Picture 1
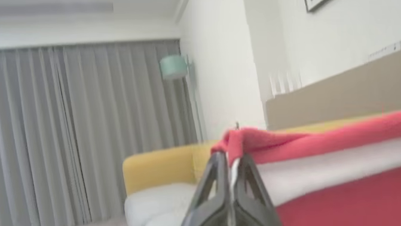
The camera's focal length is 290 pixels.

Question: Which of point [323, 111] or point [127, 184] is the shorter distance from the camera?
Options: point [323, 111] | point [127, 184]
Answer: point [323, 111]

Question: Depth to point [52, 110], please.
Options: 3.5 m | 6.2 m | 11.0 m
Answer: 3.5 m

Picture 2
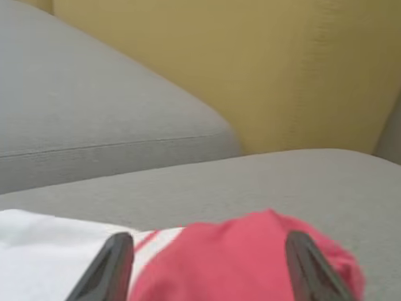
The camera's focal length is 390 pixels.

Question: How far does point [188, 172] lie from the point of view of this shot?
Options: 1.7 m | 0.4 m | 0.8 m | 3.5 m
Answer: 0.4 m

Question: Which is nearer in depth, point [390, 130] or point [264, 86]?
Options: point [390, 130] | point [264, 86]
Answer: point [264, 86]

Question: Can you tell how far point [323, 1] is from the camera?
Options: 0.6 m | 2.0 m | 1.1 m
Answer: 0.6 m

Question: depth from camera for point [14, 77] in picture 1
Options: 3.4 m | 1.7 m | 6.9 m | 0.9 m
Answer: 3.4 m

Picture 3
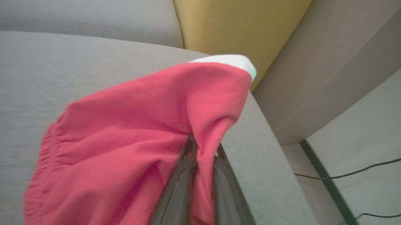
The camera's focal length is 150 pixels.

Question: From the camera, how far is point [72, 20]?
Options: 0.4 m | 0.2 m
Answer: 0.4 m

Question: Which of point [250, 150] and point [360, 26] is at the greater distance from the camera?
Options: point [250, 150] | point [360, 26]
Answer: point [360, 26]

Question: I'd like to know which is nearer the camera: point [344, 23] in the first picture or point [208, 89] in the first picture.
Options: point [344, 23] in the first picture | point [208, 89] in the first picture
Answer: point [344, 23] in the first picture

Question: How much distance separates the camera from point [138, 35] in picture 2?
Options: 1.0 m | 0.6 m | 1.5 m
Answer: 1.0 m

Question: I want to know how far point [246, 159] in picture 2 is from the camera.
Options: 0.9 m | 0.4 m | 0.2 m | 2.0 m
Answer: 0.4 m

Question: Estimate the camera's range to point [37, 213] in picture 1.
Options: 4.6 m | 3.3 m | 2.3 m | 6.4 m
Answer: 3.3 m

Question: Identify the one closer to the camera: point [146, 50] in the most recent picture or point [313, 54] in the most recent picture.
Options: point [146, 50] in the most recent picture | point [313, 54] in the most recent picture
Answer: point [146, 50] in the most recent picture

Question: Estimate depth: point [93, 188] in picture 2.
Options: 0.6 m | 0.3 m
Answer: 0.3 m

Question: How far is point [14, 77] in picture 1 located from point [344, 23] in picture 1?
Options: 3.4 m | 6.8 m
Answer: 3.4 m

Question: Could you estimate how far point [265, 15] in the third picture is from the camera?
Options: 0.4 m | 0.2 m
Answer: 0.4 m

